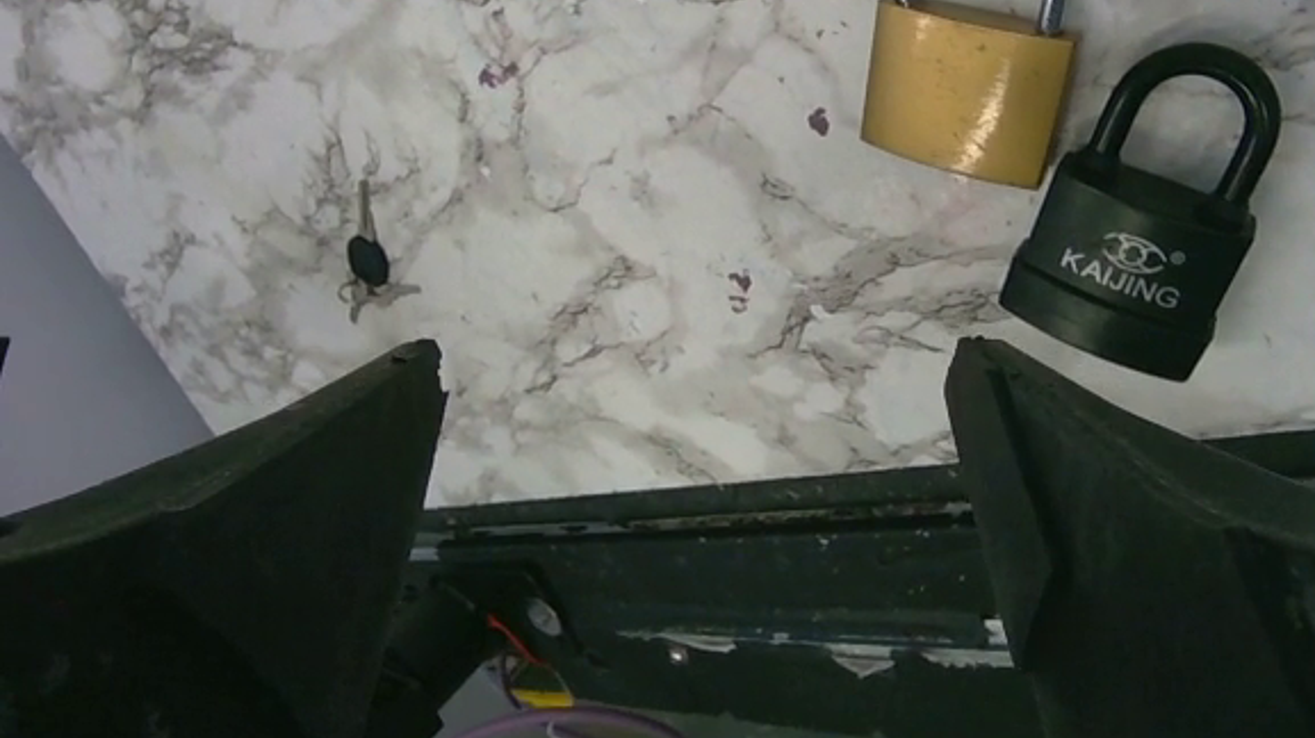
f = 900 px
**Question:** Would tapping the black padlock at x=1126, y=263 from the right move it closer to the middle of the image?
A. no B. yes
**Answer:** B. yes

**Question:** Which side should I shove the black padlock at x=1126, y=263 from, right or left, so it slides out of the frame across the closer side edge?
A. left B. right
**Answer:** A. left

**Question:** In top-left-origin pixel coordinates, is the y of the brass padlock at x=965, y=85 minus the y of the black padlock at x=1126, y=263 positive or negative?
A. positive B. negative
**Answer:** B. negative

